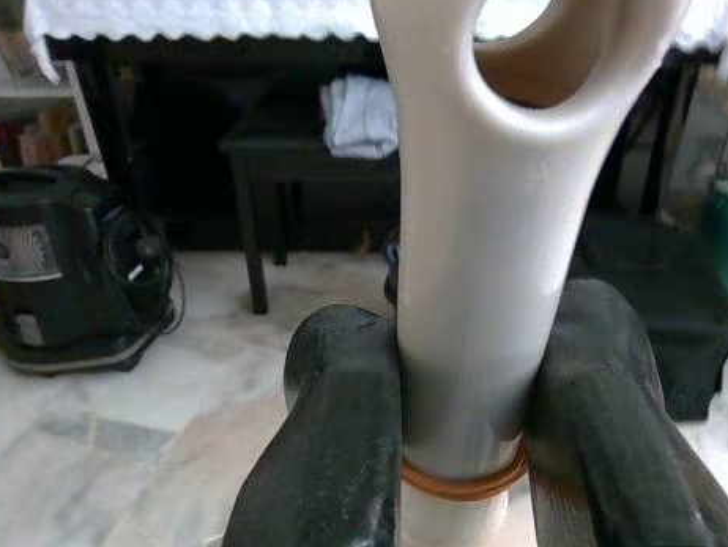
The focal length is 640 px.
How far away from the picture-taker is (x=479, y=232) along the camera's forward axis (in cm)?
6.8

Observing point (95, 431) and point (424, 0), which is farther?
point (95, 431)

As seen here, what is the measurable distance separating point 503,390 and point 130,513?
44.01 inches

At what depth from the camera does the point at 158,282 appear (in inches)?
56.11

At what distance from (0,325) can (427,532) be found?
1454 millimetres

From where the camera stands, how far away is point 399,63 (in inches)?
2.54

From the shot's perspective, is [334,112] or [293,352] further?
[334,112]

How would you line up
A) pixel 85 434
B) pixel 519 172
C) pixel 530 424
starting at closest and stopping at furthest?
pixel 519 172 < pixel 530 424 < pixel 85 434

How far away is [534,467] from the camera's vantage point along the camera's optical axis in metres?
0.09

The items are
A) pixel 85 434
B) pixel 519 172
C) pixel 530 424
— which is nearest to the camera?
pixel 519 172

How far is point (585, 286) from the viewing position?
0.10m

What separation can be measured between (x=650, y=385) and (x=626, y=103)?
0.04 meters

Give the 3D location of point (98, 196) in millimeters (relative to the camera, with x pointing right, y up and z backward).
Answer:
(-513, 149, -1306)

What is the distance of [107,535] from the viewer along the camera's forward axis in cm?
102.2

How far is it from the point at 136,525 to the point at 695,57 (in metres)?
1.34

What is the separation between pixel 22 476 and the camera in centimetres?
113.6

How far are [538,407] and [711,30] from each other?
1412mm

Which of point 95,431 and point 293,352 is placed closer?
point 293,352

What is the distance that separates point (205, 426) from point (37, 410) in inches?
13.44

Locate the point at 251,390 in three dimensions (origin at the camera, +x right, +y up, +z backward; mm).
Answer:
(-224, -236, -1306)

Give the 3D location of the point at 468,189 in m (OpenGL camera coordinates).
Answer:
(0.011, 0.009, -0.066)

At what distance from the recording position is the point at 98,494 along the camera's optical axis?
1.09 m

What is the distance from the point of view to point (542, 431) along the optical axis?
79mm
